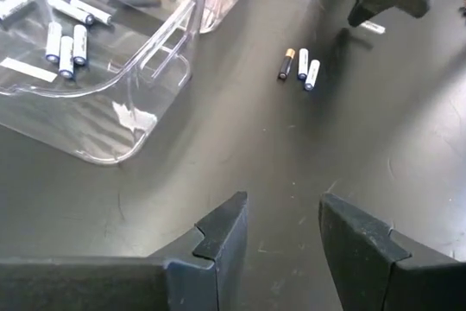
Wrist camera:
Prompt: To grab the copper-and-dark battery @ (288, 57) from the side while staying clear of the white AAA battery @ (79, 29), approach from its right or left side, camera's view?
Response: right

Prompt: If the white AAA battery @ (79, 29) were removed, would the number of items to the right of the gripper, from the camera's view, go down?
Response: no

